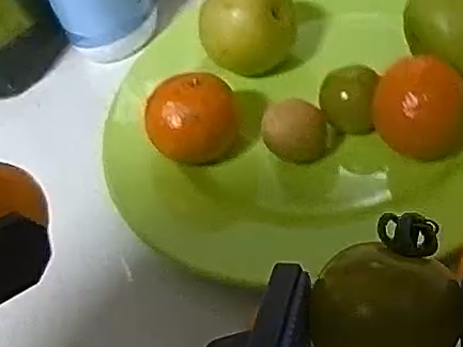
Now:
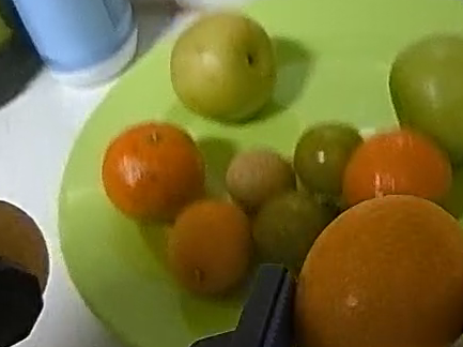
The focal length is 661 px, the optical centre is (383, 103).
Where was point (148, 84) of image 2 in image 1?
[175, 47]
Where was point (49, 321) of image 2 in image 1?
[98, 266]
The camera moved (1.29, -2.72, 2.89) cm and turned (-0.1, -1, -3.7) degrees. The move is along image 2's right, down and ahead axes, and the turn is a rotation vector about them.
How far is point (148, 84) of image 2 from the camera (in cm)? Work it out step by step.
In image 1: (175, 47)
Lens distortion: too large to triangulate
Estimated depth ≈ 31.3 cm
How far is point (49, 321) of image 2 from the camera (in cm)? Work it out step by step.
In image 1: (98, 266)
Lens distortion: too large to triangulate
Estimated depth ≈ 23.5 cm
